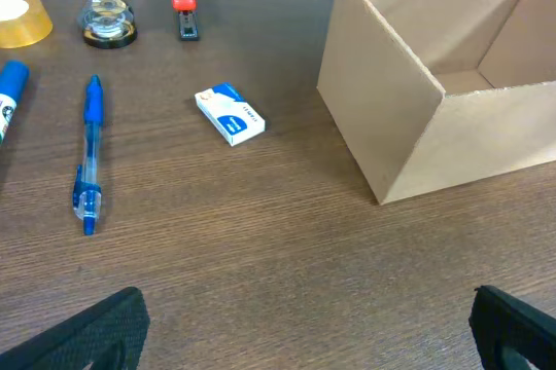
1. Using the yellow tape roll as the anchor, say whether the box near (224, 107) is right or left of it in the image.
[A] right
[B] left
A
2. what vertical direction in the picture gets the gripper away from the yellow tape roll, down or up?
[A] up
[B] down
B
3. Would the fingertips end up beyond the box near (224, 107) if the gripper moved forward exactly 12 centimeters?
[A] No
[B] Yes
A
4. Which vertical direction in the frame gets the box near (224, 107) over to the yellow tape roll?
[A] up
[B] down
A
